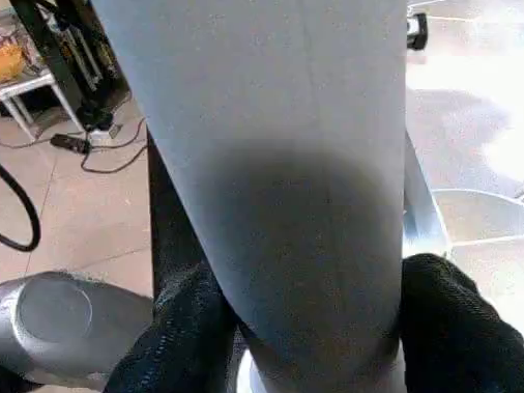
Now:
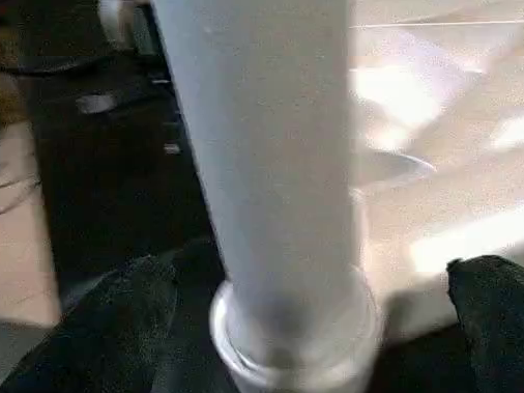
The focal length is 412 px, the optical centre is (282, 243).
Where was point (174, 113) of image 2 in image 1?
hidden
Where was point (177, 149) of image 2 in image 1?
hidden
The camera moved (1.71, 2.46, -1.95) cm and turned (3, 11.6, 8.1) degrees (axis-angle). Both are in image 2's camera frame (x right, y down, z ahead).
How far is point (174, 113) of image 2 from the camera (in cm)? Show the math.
In image 1: hidden, so can't triangulate
Depth by eye ≈ 29.3 cm
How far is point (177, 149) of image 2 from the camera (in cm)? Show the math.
In image 1: hidden, so can't triangulate
Depth by eye ≈ 26.2 cm
